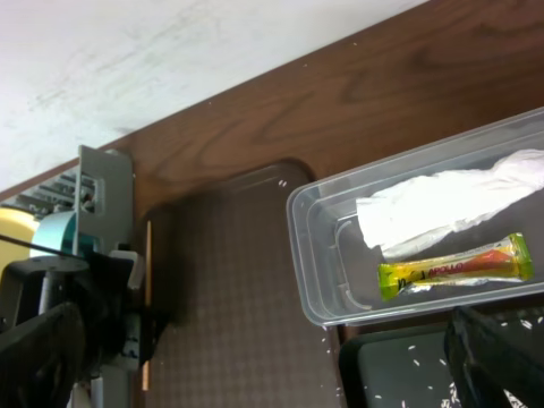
> How far forward of the tool tip is the snack wrapper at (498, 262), along the tool axis?
0.212 meters
> Exercise: find the lateral displacement from the fingertips to the snack wrapper.
right: 0.217 meters
